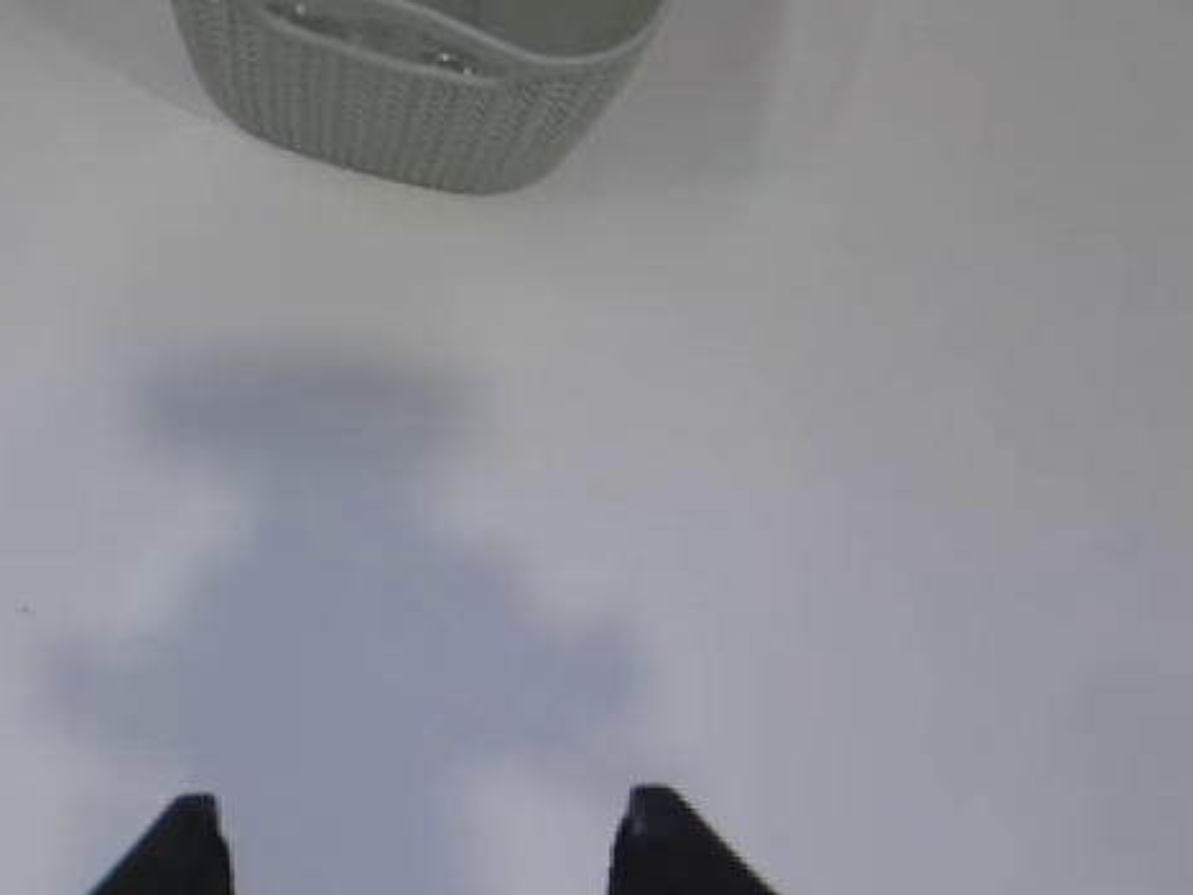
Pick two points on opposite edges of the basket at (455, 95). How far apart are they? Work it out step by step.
Actual size ~ 12.9 cm
Edge pixels: (212, 96), (610, 96)
Apparent size = 610 - 212 = 398 px
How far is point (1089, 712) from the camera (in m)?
0.40
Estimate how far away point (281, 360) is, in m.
0.40
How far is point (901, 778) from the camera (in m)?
0.38
